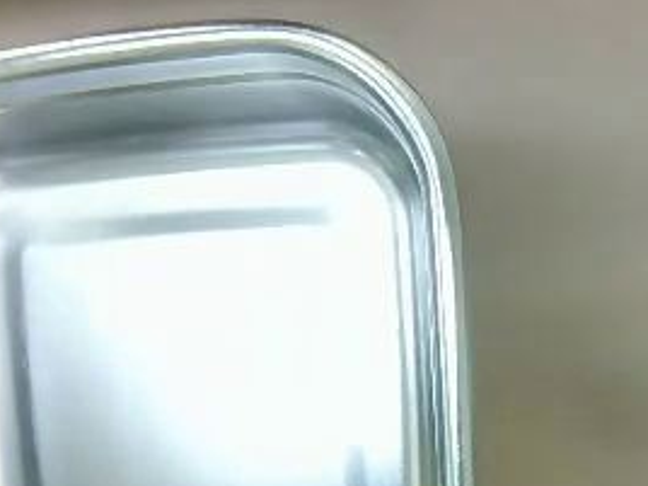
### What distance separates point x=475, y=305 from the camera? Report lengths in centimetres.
Around 32.5 cm.

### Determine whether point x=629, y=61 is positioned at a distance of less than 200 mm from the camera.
no

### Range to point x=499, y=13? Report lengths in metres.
Depth: 0.329 m.

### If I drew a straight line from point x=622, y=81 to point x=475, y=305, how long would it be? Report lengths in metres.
Roughly 0.104 m.

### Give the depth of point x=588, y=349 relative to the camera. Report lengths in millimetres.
316 mm from the camera.

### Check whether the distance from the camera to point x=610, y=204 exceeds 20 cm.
yes

